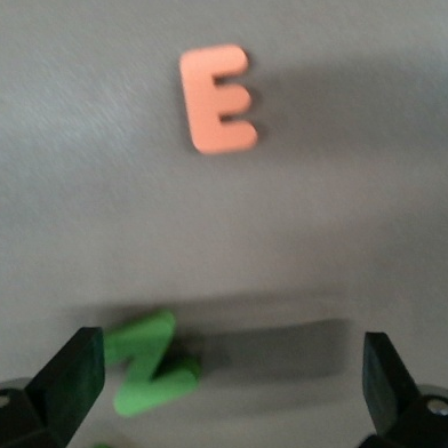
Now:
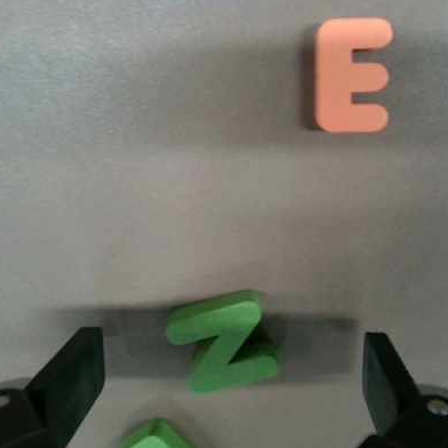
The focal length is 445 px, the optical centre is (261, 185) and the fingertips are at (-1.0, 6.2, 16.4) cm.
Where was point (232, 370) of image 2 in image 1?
[154, 389]
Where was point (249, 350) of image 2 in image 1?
[169, 368]
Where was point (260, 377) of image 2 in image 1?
[180, 394]
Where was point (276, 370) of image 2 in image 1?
[195, 386]
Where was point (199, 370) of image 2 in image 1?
[125, 391]
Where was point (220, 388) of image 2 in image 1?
[146, 406]
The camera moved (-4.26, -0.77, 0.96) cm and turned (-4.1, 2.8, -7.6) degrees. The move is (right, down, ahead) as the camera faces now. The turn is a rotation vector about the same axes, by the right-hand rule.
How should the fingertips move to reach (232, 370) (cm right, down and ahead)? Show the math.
Match in image 1: (154, 389)
Lens distortion: small
Corrected for the turn = (154, 389) rotated by (4.1, -2.8, 7.6) degrees = (110, 337)
Parallax in x = 110 - 232 = -122 px
Pixels from centre = 110 - 261 = -151 px
Depth = (focal length · move right - pixels from centre · move ahead) / parallax = (445 · (-4.26) - (-151) · 0.96) / (-122) = (-1895.7 - (-144.96)) / (-122) = -1750.74 / (-122) = 14.4 cm
Right of the camera = (x - centre x) · depth / focal length = (232 - 261) · 14.4 / 445 = -0.9 cm
Down from the camera = (y - centre y) · depth / focal length = (370 - 185) · 14.4 / 445 = 6.0 cm
From the fingertips = (right, down, depth) - fingertips = (-0.9, 6.0, 14.4) - (-1.0, 6.2, 16.4) = (0.1, -0.2, -2.0) cm
Between the fingers? yes
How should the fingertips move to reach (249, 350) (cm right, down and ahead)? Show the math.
Match in image 1: (169, 368)
Lens distortion: small
Corrected for the turn = (169, 368) rotated by (4.1, -2.8, 7.6) degrees = (128, 319)
Parallax in x = 128 - 249 = -121 px
Pixels from centre = 128 - 261 = -133 px
Depth = (focal length · move right - pixels from centre · move ahead) / parallax = (445 · (-4.26) - (-133) · 0.96) / (-121) = (-1895.7 - (-127.68)) / (-121) = -1768.02 / (-121) = 14.6 cm
Right of the camera = (x - centre x) · depth / focal length = (249 - 261) · 14.6 / 445 = -0.4 cm
Down from the camera = (y - centre y) · depth / focal length = (350 - 185) · 14.6 / 445 = 5.4 cm
From the fingertips = (right, down, depth) - fingertips = (-0.4, 5.4, 14.6) - (-1.0, 6.2, 16.4) = (0.6, -0.8, -1.8) cm
Between the fingers? yes
